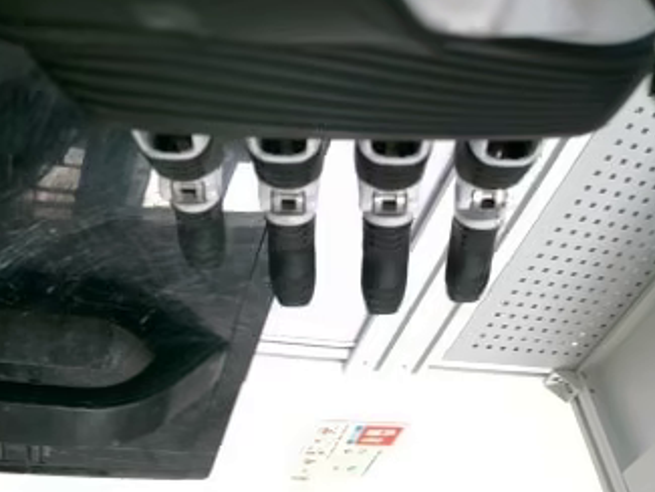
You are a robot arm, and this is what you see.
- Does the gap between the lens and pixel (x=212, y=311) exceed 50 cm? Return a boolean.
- false
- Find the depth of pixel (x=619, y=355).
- around 98.4 cm
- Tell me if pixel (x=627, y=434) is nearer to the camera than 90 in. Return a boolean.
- true
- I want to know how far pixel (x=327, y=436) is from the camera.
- around 120.5 cm
